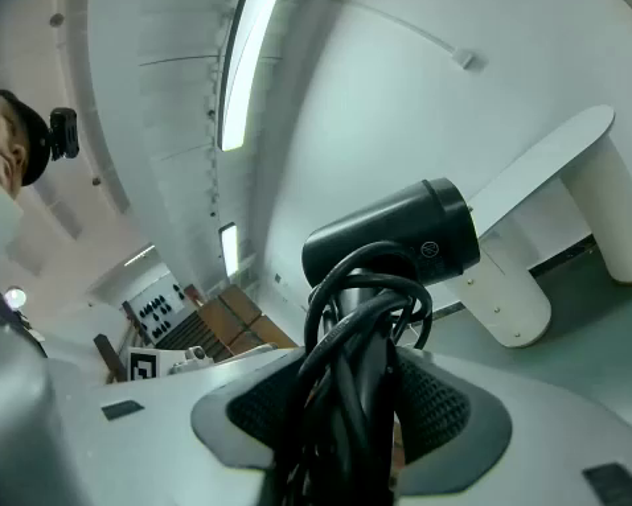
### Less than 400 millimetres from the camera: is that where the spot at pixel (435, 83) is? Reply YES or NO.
NO

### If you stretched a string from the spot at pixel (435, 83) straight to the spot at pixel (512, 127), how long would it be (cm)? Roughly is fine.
49

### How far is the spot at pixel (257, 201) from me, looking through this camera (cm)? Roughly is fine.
264

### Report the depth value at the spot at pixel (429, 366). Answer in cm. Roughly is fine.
7

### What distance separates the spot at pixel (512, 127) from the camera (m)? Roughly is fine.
0.64

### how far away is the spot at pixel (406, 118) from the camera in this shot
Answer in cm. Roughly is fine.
101

